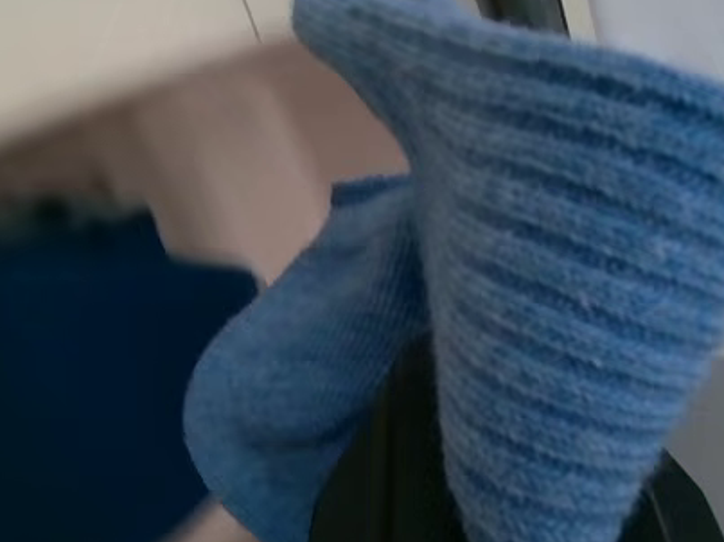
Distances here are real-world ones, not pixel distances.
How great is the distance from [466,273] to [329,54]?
0.035 metres

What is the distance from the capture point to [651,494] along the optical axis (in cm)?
6.1

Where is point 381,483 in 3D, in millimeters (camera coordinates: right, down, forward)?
(2, 19, 63)

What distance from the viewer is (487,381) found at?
57mm

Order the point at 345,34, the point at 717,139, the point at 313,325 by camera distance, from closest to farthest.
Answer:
the point at 717,139, the point at 345,34, the point at 313,325

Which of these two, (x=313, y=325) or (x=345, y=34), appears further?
(x=313, y=325)

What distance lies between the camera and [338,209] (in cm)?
12.6

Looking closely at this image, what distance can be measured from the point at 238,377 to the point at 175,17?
0.182 m

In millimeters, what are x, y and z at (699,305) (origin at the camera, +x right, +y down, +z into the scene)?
(27, 3, 53)

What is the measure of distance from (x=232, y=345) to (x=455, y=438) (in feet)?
0.180

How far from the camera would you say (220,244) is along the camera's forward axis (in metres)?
0.258

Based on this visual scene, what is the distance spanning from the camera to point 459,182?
60 mm

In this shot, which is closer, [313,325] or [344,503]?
[344,503]

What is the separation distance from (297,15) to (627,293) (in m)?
0.053

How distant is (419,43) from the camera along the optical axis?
2.54 inches

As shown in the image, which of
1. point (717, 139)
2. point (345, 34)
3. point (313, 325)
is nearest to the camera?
point (717, 139)

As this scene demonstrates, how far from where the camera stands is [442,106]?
0.062 meters

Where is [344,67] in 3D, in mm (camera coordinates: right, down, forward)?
(-2, -23, 79)

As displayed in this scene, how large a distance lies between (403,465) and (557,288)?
0.023 m

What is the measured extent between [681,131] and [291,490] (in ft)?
0.240

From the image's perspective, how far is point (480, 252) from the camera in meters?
0.058

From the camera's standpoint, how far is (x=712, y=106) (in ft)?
0.163

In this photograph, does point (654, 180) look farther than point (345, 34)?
No
